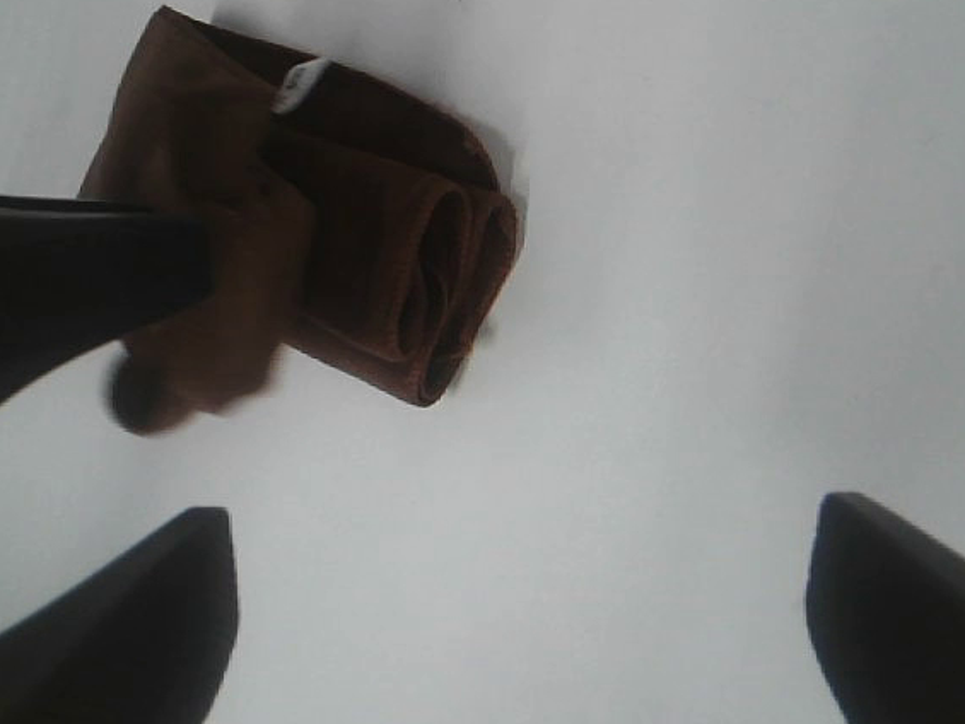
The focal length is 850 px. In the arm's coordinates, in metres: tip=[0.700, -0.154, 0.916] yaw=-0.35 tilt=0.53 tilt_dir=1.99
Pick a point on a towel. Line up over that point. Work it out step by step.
Towel: at (388, 236)
Going straight down, the gripper lands at: (699, 439)
Error right in the picture ≈ -0.091 m
Error up in the picture ≈ 0.066 m
Picture right, in the arm's axes = (cos(yaw), sin(yaw)) = (cos(-0.35), sin(-0.35)) = (0.939, -0.343)
Picture up, in the arm's axes = (-sin(yaw), cos(yaw)) = (0.343, 0.939)
Move = error right · picture right + error up · picture up = -0.091 · (0.939, -0.343) + 0.066 · (0.343, 0.939) = (-0.063, 0.093) m
Goal = tip + move = (0.700, -0.154) + (-0.063, 0.093) = (0.637, -0.061) m
Length of the move = √((-0.063)² + 0.093²) = 0.112 m
Lined up before moving (within 0.02 m)? 0.112 ≥ 0.02, so no
